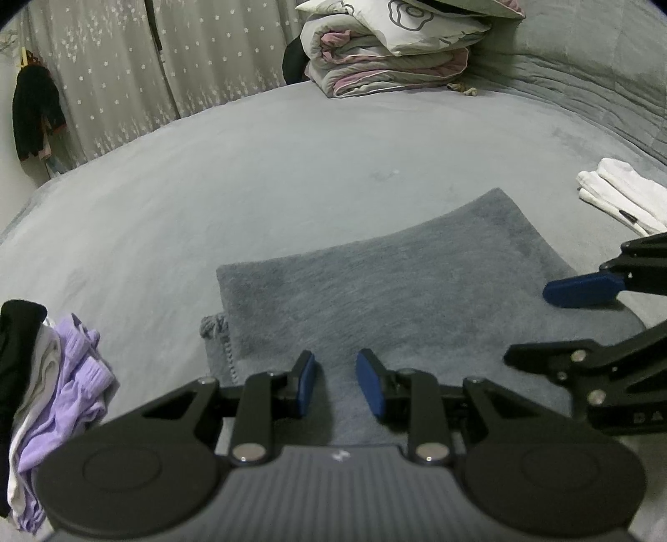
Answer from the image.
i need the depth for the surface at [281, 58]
The surface at [281, 58] sits about 182.9 centimetres away.
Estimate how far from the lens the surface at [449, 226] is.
Approximately 23.1 centimetres.
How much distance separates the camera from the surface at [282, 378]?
Roughly 10.6 centimetres from the viewpoint.
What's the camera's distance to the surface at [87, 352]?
Around 18.5 centimetres.
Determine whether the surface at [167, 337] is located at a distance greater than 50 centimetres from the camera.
No
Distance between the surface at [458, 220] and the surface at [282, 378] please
19.2 centimetres
